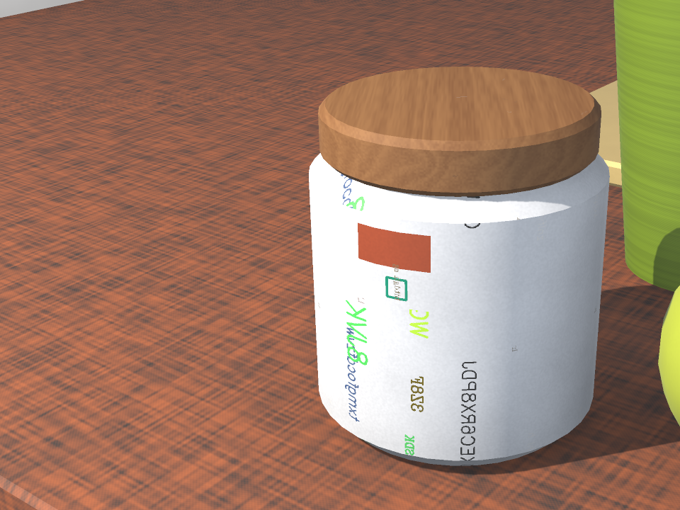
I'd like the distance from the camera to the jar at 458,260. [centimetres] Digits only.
27.1

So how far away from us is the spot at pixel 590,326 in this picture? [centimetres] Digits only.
30.1

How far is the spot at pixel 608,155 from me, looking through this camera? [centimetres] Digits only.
51.0

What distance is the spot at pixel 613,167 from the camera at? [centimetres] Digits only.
50.0

